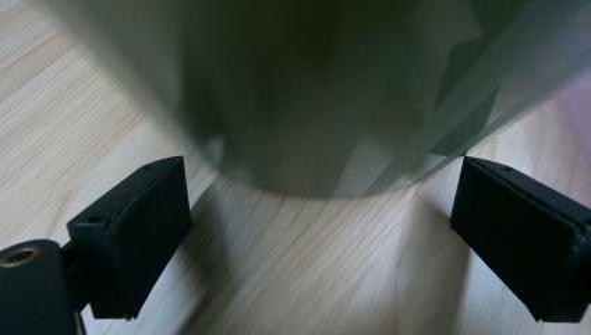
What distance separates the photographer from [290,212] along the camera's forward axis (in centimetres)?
9.9

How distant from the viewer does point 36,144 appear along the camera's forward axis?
0.365 ft

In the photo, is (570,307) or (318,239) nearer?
(570,307)

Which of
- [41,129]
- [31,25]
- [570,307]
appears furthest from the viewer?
[31,25]

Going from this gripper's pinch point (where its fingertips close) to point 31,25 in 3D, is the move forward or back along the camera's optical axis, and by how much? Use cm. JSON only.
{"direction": "forward", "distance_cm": 2.5}

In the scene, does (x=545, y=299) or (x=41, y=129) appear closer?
(x=545, y=299)

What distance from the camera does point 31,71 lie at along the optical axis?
126mm

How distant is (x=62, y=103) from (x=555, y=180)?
0.185m

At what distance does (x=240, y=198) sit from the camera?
0.101 meters

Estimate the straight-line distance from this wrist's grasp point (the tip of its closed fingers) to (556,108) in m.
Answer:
0.097

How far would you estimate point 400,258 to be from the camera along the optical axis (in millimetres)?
93

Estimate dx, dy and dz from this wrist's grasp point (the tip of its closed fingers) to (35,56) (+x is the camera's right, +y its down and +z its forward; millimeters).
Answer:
(-122, -55, 16)

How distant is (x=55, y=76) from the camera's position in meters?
0.125

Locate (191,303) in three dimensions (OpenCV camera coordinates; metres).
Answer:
(-0.030, 0.040, 0.088)

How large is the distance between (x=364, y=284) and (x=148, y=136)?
9.1 centimetres

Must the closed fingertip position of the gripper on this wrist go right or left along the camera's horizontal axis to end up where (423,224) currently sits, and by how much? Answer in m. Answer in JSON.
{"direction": "right", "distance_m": 0.032}

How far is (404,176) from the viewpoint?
87 millimetres

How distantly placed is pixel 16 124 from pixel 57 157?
0.025 metres

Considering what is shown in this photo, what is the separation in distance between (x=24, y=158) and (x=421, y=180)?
14.0cm

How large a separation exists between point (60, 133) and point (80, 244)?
0.078 meters

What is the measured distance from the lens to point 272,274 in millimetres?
91

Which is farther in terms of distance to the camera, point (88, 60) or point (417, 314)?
point (88, 60)

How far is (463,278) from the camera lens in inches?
3.55

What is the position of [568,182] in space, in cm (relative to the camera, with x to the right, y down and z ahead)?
(9.4, 0.5, 10.3)

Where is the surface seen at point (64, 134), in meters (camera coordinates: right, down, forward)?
(-0.087, -0.012, 0.113)

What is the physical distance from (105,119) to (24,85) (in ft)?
0.136

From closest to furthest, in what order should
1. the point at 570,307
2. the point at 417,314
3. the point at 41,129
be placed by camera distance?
the point at 570,307, the point at 417,314, the point at 41,129
